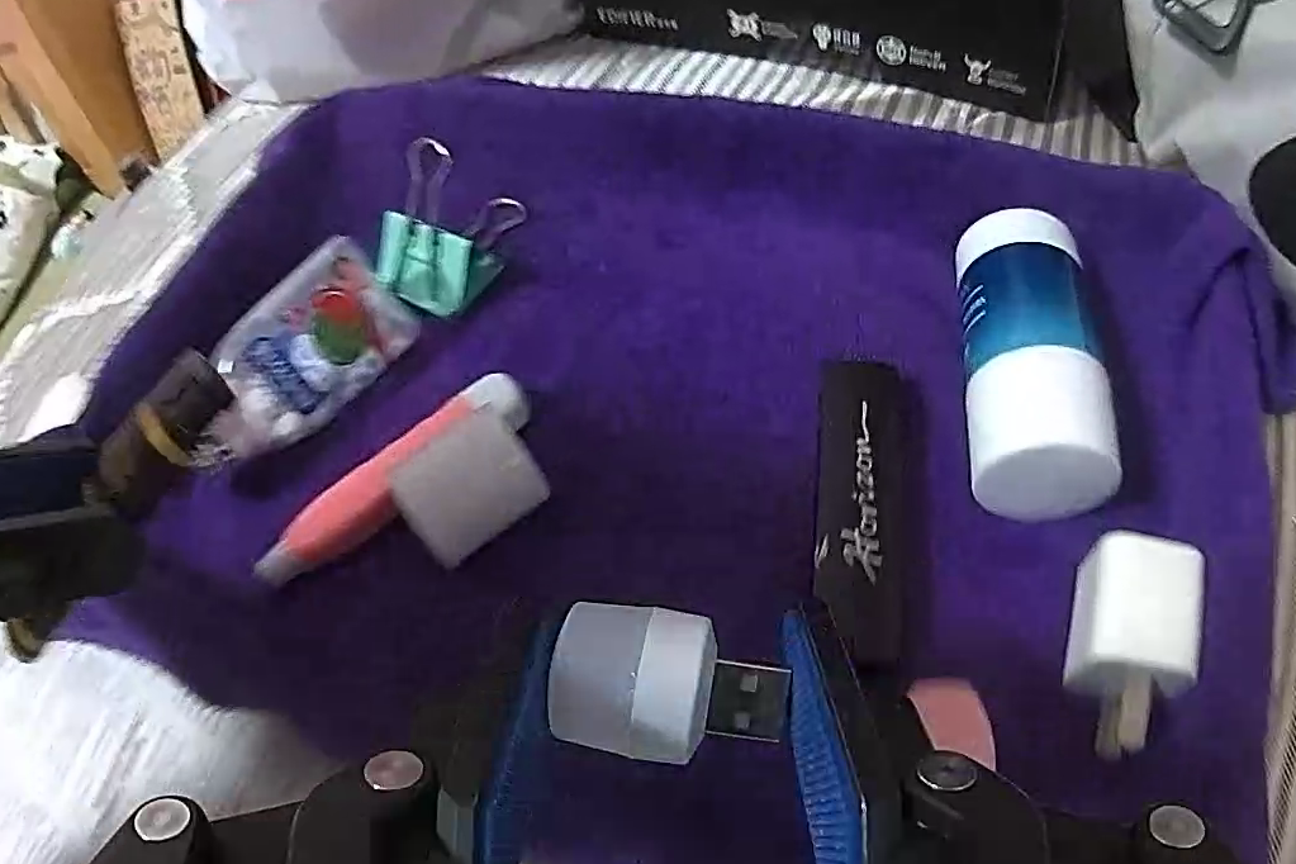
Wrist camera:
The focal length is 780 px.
To increase the gap between the white plug cube at (1135,623) and the white cap at (460,492) by moving only the white plug cube at (1135,623), do I sweep it left or right in the image?
Answer: Right
Measuring in pixels up from the bottom edge of the photo, is the white plug cube at (1135,623) at a lesser height than the white cap at (460,492)?
Answer: Yes
In a mirror-image copy of this picture, where would the white cap at (460,492) be relative to the white plug cube at (1135,623): left or right?
Answer: Right
If a banner gradually covered the image from the top down, which of the white cap at (460,492) or the white plug cube at (1135,623) would be hidden first?
Answer: The white cap
